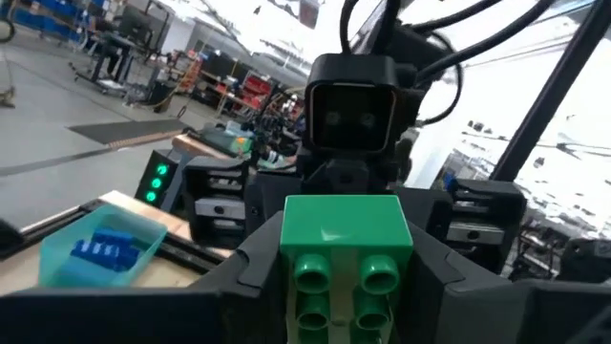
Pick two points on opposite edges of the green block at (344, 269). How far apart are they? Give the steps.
Actual size ≈ 3.0 cm
Edges: (284, 269), (405, 269)
Size in the image = 405 − 284 = 121 px
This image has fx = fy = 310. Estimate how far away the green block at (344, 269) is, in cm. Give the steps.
Depth = focal length × actual size / size in the image = 310 × 3.0 / 121 = 7.7 cm
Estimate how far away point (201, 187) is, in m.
0.182
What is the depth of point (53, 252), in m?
0.433
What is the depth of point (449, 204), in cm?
14.8
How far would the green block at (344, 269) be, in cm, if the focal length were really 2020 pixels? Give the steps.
Depth = focal length × actual size / size in the image = 2020 × 3.0 / 121 = 50.1 cm
